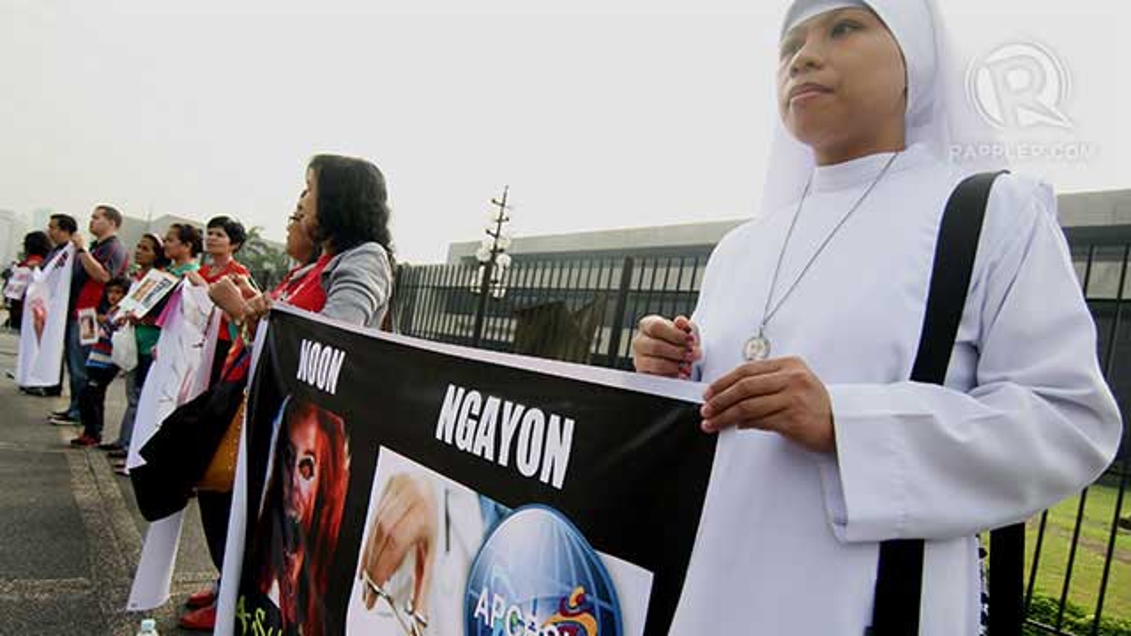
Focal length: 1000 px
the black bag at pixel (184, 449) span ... 0.48 metres
